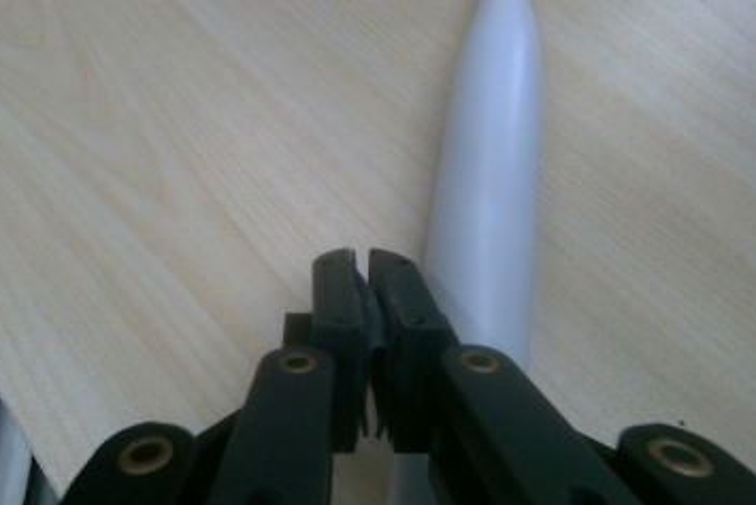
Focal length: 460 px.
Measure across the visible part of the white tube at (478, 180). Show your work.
Actual size ~ 2.6 cm
Opposite edges: (438, 178), (536, 184)
Size in the image = sqrt((536 - 438)**2 + (184 - 178)**2) = 98 px
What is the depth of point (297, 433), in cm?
5.5
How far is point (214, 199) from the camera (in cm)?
13.5
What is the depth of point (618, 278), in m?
0.12
